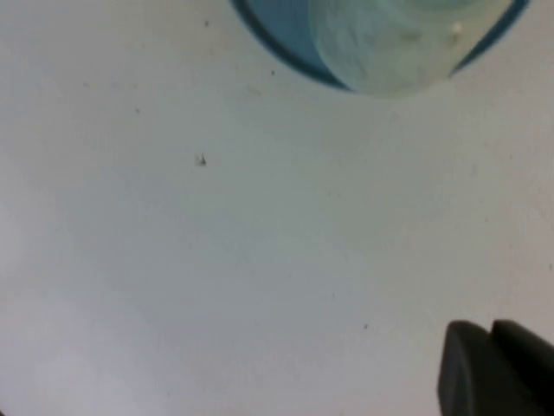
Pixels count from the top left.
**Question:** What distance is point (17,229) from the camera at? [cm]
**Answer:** Somewhere near 32.4cm.

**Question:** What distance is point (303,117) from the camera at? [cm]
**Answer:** Somewhere near 31.2cm.

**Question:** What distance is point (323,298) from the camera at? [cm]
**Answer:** Somewhere near 33.1cm.

